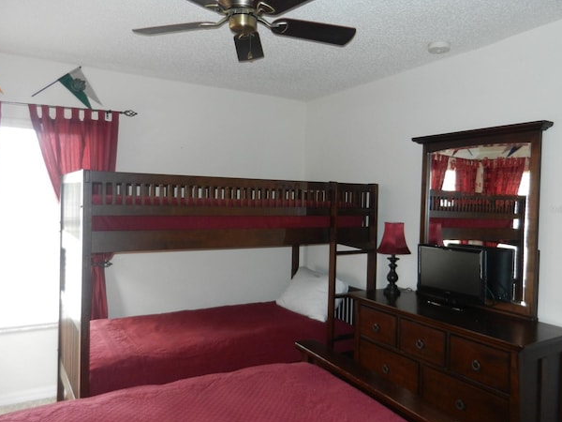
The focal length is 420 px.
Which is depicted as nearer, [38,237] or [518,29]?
[518,29]

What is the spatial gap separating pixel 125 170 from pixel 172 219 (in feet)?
4.35

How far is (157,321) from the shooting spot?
3.25m

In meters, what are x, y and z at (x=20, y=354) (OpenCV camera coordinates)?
(-1.97, 1.08, 3.23)

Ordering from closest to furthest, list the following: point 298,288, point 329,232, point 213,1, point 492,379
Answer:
point 213,1 → point 492,379 → point 329,232 → point 298,288

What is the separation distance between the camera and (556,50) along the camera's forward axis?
7.51ft

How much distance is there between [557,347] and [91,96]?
11.7 ft

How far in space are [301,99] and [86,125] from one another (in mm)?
2053

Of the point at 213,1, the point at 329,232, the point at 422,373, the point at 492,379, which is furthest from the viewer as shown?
the point at 329,232

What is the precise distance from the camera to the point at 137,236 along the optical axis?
2.40 m

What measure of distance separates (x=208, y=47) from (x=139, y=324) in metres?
2.04

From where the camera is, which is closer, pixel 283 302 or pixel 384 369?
pixel 384 369

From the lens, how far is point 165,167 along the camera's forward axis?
3738mm

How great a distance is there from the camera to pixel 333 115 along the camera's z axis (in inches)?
159

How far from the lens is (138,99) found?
3603 mm

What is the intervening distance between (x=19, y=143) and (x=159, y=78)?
3.96 feet

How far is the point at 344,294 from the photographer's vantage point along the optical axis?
3189mm

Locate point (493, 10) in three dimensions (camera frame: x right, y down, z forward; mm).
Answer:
(1094, -1031, 2173)

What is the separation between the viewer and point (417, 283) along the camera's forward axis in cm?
293

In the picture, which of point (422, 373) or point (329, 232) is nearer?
point (422, 373)

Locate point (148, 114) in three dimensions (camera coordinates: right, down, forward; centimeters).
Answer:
(-114, -82, 365)

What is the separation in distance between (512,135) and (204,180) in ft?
6.04

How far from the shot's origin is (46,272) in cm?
338
